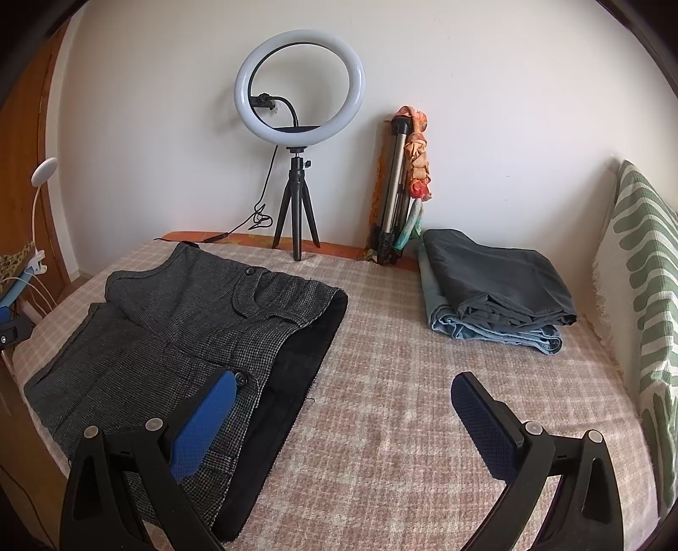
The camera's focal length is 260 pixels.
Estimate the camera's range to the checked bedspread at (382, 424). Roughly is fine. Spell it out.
twenty-three centimetres
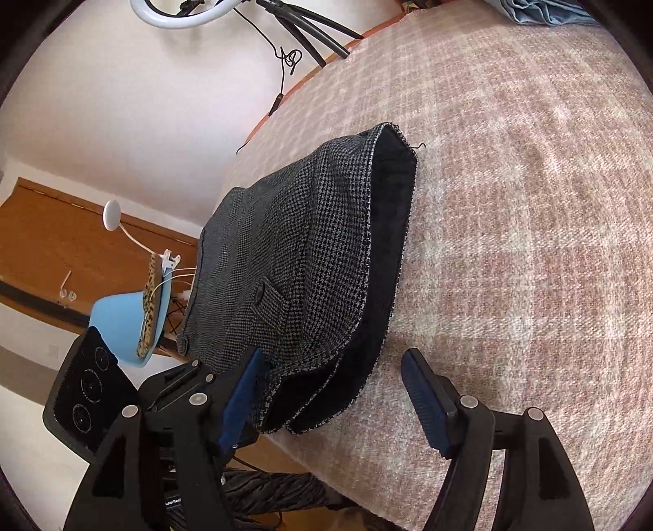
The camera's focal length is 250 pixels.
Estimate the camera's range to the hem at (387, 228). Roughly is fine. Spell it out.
seventeen centimetres
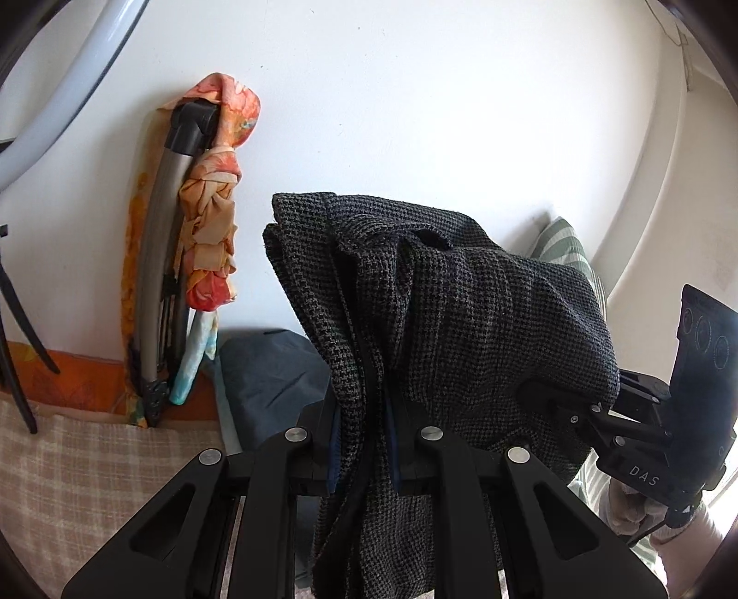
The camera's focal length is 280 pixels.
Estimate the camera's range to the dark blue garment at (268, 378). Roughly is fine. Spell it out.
twenty-seven centimetres
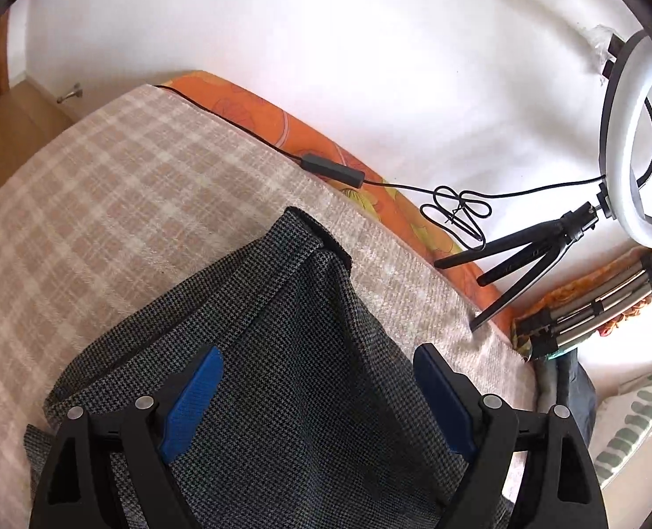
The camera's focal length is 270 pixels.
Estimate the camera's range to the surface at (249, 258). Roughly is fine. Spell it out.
sixteen centimetres
